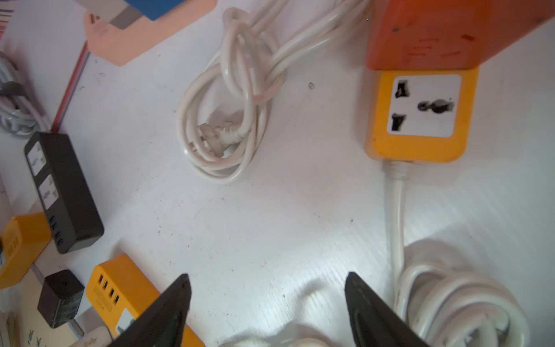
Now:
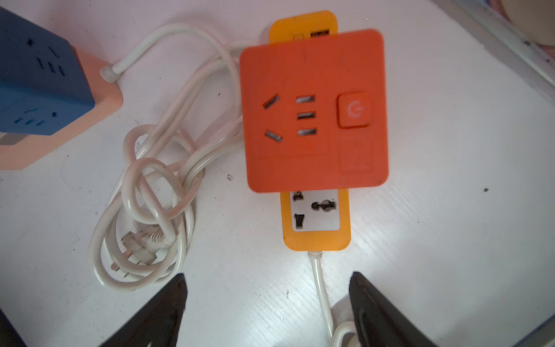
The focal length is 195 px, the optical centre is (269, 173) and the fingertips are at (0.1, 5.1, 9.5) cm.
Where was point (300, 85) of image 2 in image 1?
out of view
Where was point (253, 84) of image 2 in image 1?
out of view
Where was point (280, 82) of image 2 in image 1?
out of view
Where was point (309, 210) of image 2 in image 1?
[414, 111]
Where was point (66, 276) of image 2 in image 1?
[140, 165]
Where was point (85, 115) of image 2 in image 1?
[183, 10]
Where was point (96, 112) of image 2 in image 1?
[192, 9]
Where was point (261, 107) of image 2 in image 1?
out of view
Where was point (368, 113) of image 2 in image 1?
out of view
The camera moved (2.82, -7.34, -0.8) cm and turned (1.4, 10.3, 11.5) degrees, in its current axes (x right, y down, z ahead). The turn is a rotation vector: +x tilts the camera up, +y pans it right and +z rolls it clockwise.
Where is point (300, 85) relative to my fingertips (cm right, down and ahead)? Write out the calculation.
Same point in image 1: out of view, so can't triangulate
Depth ≈ 8.4 cm
Right of the camera ≈ 1.4 cm
Down from the camera ≈ -3.6 cm
From the fingertips = (right, down, depth) − fingertips = (1.4, -3.6, 8.4) − (0.1, 5.1, 9.5) = (1.3, -8.7, -1.1) cm
Between the fingers? no
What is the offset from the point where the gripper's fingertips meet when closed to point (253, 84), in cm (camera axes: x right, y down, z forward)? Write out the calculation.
Same point in image 1: out of view, so can't triangulate
Depth ≈ 8.7 cm
Right of the camera ≈ -0.7 cm
Down from the camera ≈ -3.7 cm
From the fingertips = (right, down, depth) − fingertips = (-0.7, -3.7, 8.7) − (0.1, 5.1, 9.5) = (-0.8, -8.8, -0.8) cm
Between the fingers? no
